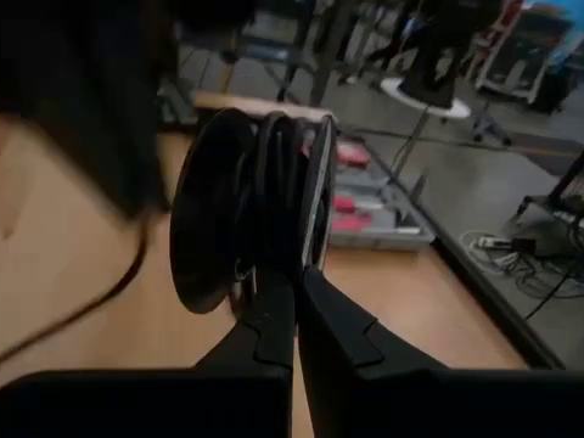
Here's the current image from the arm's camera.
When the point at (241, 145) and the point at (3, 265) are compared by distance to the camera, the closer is the point at (241, 145).
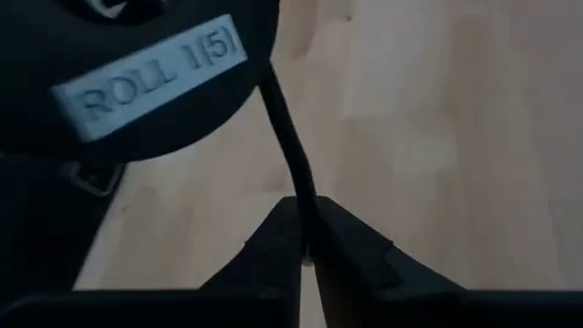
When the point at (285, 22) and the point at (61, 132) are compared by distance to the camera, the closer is the point at (61, 132).
